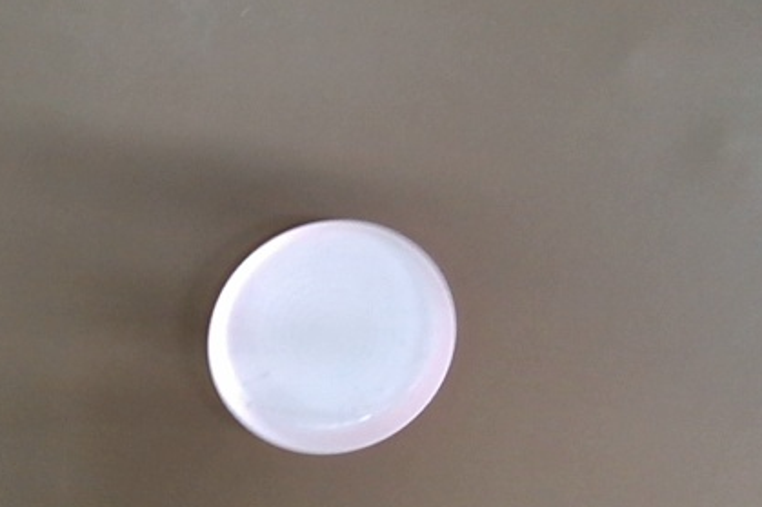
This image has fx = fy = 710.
Edge to edge, the white plate spans 0.183 m.
